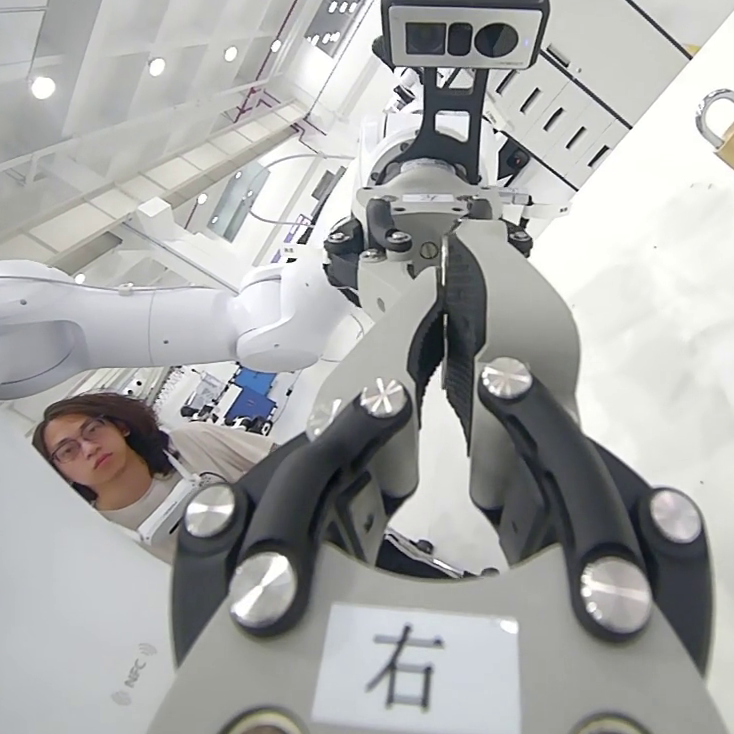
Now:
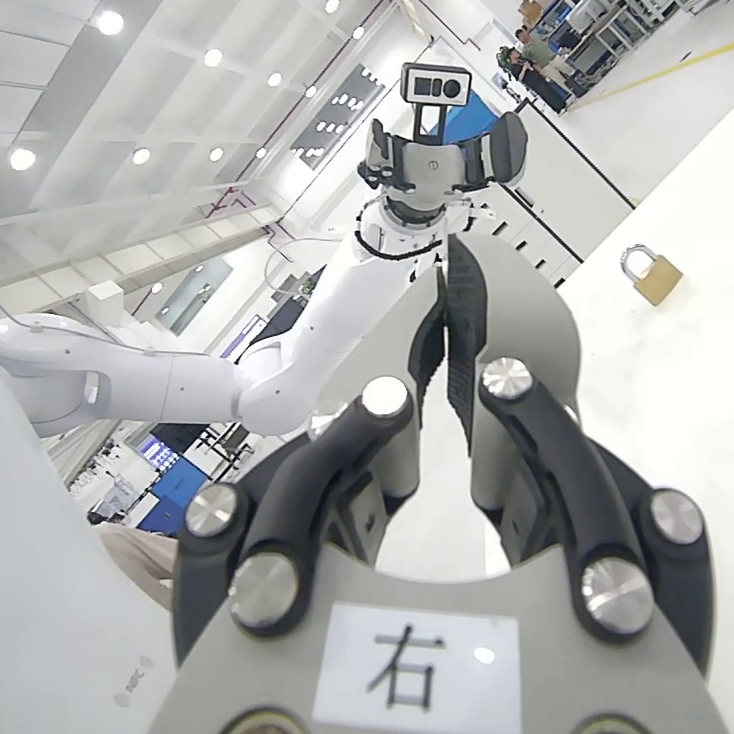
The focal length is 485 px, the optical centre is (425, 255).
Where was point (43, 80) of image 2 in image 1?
[42, 0]
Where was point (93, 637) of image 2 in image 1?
[84, 626]
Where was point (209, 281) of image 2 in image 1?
[250, 186]
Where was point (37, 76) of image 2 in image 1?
out of view
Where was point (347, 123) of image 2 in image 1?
[360, 0]
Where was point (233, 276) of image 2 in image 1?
[272, 178]
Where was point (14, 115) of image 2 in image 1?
[23, 42]
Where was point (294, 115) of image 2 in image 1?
out of view
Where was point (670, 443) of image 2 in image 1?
out of view
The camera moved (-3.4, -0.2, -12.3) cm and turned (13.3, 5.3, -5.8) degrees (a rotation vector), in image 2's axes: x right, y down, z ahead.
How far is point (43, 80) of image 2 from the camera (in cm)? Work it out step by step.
In image 1: (42, 0)
Lens distortion: too large to triangulate
Depth ~ 315.4 cm
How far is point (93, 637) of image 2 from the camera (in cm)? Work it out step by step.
In image 1: (84, 626)
Lens distortion: too large to triangulate
Depth ~ 34.2 cm
